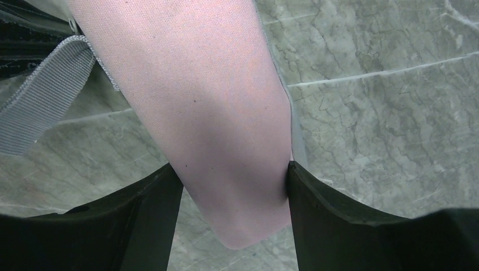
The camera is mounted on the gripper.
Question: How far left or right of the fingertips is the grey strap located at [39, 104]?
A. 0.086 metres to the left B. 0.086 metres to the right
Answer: A

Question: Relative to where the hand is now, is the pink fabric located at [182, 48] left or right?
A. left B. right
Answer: A

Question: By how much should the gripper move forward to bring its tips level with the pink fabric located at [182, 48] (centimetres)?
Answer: 0.8 centimetres

